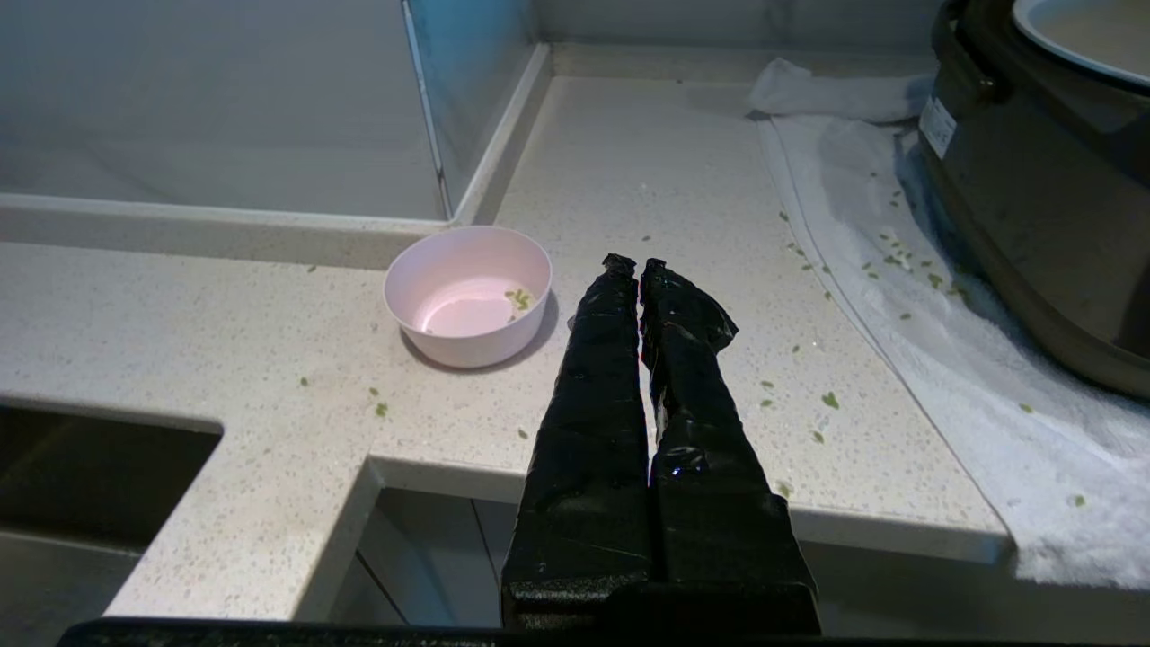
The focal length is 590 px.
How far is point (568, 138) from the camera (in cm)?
63.3
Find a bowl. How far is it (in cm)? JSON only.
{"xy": [469, 277], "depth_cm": 46.2}
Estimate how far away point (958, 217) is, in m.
0.442
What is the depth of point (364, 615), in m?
0.379
